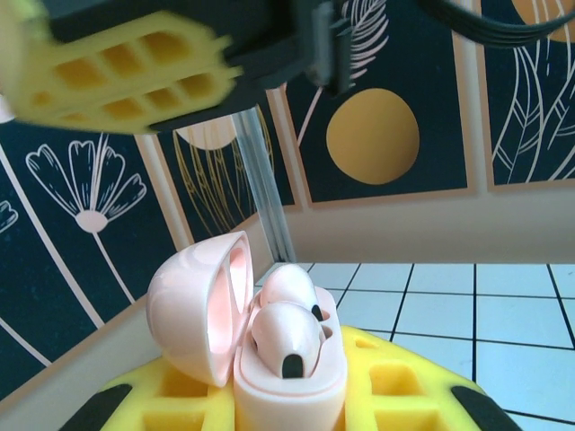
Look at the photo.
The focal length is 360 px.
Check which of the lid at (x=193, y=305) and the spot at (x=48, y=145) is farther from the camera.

spot at (x=48, y=145)

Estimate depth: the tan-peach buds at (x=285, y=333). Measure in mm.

59

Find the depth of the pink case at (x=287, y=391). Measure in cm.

5.4

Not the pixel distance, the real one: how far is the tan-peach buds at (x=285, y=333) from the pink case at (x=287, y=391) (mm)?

9

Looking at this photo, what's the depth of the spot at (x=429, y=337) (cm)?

46.4

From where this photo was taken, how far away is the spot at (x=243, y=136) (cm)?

76.3

